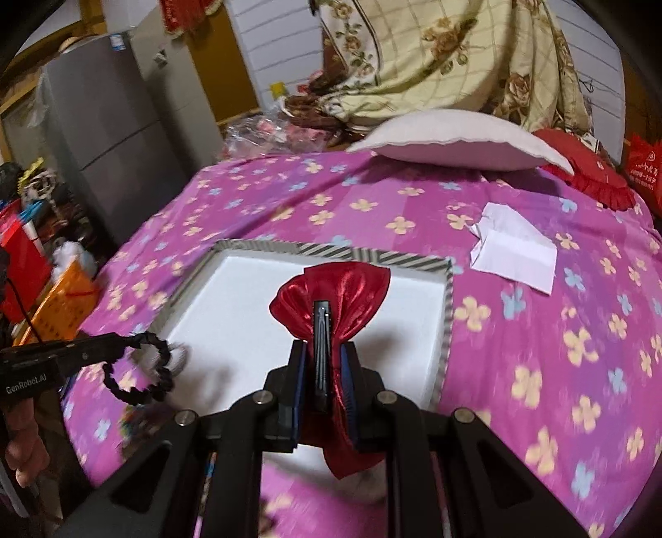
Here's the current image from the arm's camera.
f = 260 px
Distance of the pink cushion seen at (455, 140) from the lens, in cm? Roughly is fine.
around 32 cm

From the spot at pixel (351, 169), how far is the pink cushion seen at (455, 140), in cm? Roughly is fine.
around 23 cm

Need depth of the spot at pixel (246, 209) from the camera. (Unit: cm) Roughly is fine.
around 51 cm

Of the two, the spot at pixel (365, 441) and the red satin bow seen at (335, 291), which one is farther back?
the red satin bow seen at (335, 291)

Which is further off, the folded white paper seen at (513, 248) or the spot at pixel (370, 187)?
the spot at pixel (370, 187)

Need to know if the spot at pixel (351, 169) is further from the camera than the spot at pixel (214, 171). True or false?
false

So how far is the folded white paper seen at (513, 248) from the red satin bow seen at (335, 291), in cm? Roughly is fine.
around 26 cm

